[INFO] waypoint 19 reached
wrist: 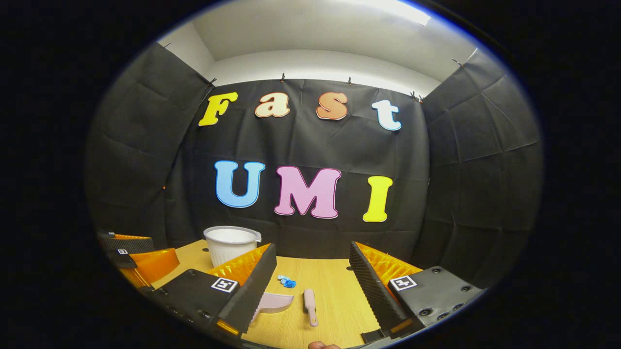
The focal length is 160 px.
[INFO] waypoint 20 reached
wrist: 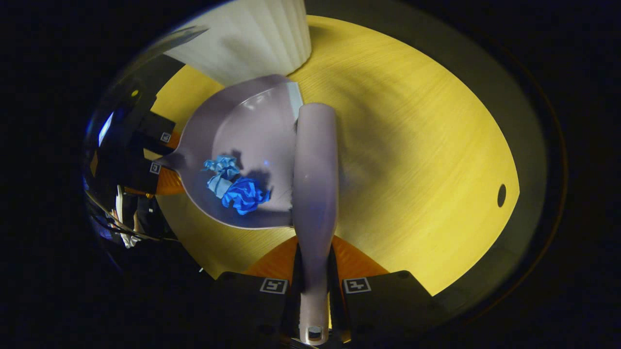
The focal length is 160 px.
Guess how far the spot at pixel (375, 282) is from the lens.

~6.1cm

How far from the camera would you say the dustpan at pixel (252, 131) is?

~18.7cm

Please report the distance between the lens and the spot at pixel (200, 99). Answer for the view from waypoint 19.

~74.6cm

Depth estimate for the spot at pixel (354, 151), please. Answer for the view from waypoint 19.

~81.4cm

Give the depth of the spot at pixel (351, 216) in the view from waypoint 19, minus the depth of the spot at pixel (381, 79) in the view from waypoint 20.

64.0cm

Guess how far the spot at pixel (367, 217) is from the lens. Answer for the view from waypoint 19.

~79.8cm

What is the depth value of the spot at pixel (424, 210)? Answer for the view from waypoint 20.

~16.3cm

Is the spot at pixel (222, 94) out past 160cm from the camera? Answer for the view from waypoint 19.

No

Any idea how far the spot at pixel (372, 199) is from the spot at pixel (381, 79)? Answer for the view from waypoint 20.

~18.7cm

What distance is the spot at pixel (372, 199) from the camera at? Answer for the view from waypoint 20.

~17.0cm

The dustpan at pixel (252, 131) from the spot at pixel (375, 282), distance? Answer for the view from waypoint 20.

~21.8cm

